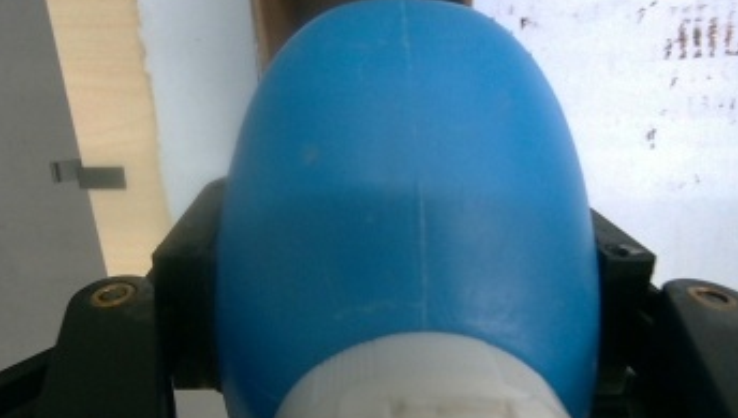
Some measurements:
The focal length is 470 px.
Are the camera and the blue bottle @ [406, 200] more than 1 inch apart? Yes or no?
Yes.

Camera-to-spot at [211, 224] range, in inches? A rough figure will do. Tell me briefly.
Estimated at 3 inches.

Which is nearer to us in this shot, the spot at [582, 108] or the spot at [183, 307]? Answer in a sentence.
The spot at [183, 307] is closest.

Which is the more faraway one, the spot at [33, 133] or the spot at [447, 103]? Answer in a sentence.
The spot at [33, 133] is the farther one.

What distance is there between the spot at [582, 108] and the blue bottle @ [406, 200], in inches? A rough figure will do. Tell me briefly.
Close to 15 inches.

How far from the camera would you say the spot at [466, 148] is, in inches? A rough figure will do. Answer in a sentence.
It's roughly 3 inches from the lens.

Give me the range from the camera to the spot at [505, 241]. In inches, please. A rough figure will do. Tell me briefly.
Estimated at 3 inches.

